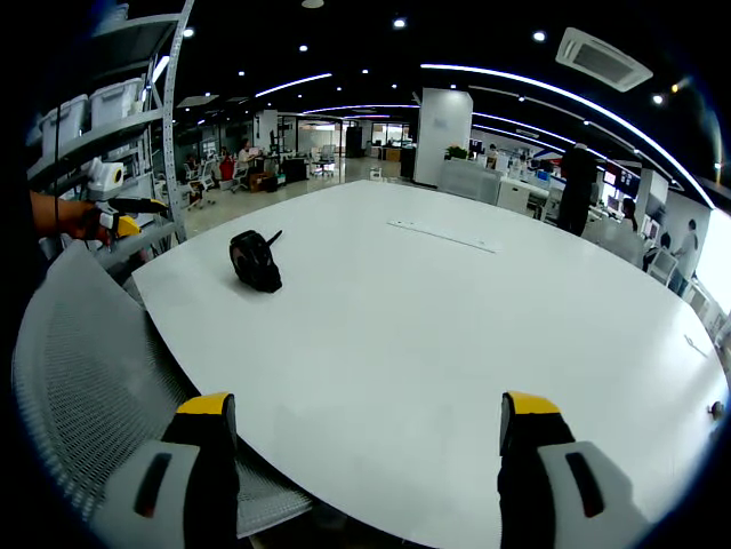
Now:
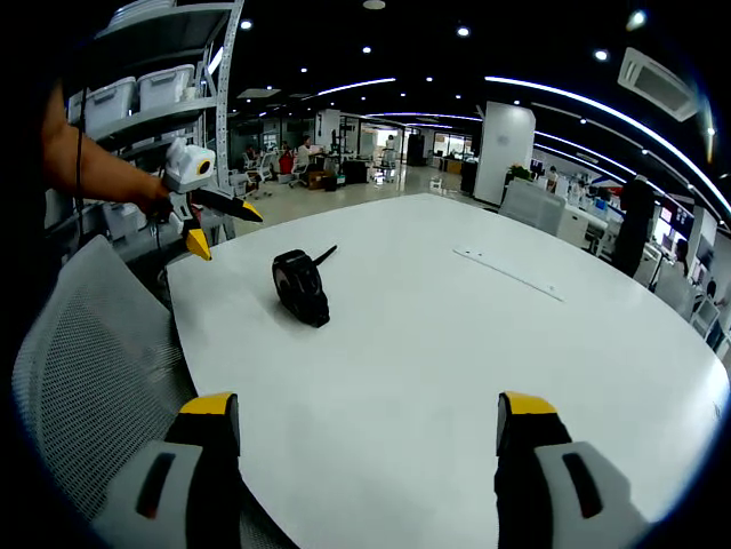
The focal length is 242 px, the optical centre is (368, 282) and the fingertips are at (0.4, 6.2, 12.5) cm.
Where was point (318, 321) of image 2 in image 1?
[272, 287]
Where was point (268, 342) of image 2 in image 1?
[230, 315]
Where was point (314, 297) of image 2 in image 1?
[267, 267]
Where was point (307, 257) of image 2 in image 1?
[259, 235]
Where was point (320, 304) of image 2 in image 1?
[273, 272]
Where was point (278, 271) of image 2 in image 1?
[234, 250]
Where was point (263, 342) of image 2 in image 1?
[225, 316]
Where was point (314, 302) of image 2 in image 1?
[268, 271]
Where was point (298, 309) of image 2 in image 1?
[255, 278]
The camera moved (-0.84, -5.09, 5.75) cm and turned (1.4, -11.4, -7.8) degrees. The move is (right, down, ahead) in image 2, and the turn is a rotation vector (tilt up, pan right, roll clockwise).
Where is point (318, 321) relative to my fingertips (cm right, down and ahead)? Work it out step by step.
Same point in image 1: (272, 287)
Lens distortion: small
With the camera's turn undone = (272, 287) rotated by (-1.4, 11.4, 7.8) degrees = (324, 283)
Parallax in y = 283 - 321 = -38 px
Pixels from centre = 283 - 282 = 1 px
Depth = (focal length * move down - pixels from centre * move ahead) / parallax = (242 * (-5.09) - 1 * 5.75) / (-38) = (-1231.78 - 5.75) / (-38) = -1237.53 / (-38) = 32.6 cm
Right of the camera ~ -6.9 cm
Down from the camera ~ 5.3 cm
From the fingertips = (right, down, depth) - fingertips = (-6.9, 5.3, 32.6) - (0.4, 6.2, 12.5) = (-7.3, -0.9, 20.1) cm
Would the fingertips close on that exact spot? no
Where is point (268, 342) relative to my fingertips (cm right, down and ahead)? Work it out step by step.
Same point in image 1: (230, 315)
Lens distortion: too large to triangulate
Estimated depth ~ 29.0 cm
Right of the camera ~ -13.0 cm
Down from the camera ~ 7.8 cm
From the fingertips = (right, down, depth) - fingertips = (-13.0, 7.8, 29.0) - (0.4, 6.2, 12.5) = (-13.4, 1.6, 16.5) cm
Would the fingertips close on that exact spot? no
